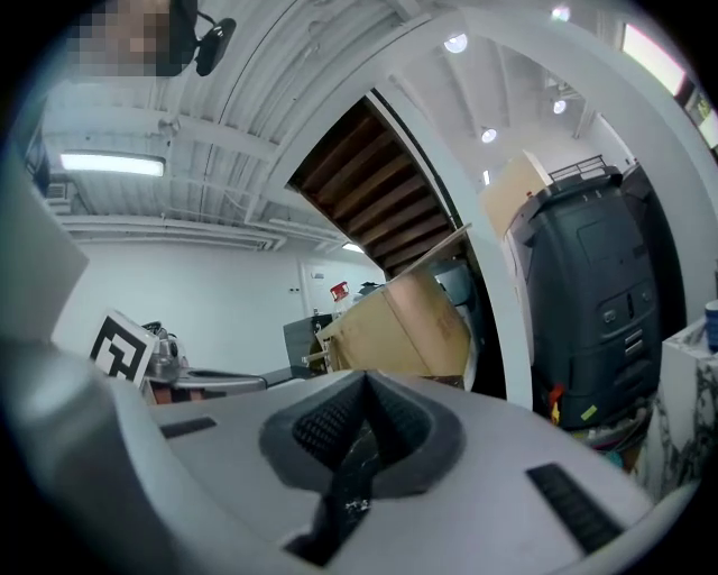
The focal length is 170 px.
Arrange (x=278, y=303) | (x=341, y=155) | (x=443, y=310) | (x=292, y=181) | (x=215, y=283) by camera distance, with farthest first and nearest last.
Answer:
(x=278, y=303) → (x=215, y=283) → (x=292, y=181) → (x=341, y=155) → (x=443, y=310)

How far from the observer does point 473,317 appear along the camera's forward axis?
1192 millimetres

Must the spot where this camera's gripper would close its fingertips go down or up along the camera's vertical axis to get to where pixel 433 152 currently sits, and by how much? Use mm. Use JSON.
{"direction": "up", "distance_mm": 659}

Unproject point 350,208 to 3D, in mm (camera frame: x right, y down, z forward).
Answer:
(-164, -971, 2010)

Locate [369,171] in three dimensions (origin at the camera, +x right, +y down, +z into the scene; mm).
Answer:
(66, -1263, 1662)

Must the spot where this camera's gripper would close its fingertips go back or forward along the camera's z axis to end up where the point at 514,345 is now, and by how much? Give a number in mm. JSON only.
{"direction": "forward", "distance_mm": 342}

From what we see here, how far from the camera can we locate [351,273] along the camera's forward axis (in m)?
4.131

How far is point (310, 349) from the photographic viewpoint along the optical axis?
0.866 meters

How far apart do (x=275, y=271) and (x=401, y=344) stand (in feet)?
9.412

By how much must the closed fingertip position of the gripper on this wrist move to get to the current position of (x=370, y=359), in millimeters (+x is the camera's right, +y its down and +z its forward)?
(33, 216, 479)

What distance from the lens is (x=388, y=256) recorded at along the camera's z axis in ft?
8.861

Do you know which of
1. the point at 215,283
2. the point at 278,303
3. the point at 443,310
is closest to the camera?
the point at 443,310

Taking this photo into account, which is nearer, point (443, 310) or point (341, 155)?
point (443, 310)

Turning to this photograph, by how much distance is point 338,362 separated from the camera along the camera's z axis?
0.702 meters

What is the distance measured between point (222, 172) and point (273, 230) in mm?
1186

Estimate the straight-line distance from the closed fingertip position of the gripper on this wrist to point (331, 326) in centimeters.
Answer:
63.6

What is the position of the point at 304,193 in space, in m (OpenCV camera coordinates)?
(-0.728, -1.135, 1.878)

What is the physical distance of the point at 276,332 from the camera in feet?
8.135

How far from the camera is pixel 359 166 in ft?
5.150

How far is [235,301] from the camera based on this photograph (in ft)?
7.111

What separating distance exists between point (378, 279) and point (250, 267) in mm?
3258

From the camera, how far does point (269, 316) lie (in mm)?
2492

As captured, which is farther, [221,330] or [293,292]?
[293,292]

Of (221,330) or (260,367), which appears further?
(260,367)

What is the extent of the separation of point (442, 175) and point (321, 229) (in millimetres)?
2485

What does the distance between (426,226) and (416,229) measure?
145 millimetres

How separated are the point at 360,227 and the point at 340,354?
6.130 feet
